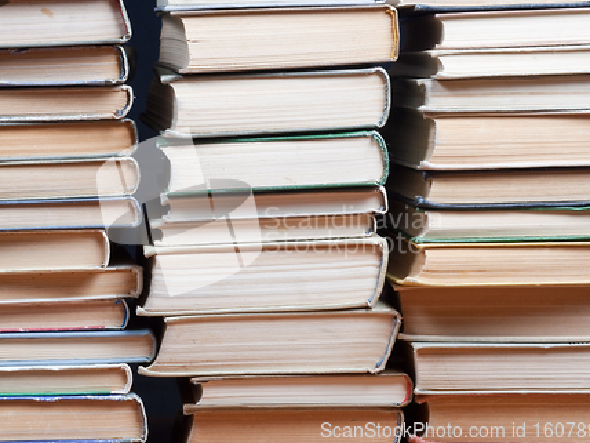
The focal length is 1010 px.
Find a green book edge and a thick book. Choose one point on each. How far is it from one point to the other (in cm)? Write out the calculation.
Green book edge: at (287, 138), depth: about 53.7 cm
Thick book: at (277, 344), depth: about 55.7 cm
Gap across the image: about 11.2 cm
Depth gap = 55.7 - 53.7 = 2.0 cm
Straight-line distance = sqrt(gap across the image^2 + depth gap^2) = sqrt(11.2^2 + 2.0^2) = 11.4 cm
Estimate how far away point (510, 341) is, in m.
0.565
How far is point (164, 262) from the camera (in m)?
0.544
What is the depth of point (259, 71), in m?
0.538
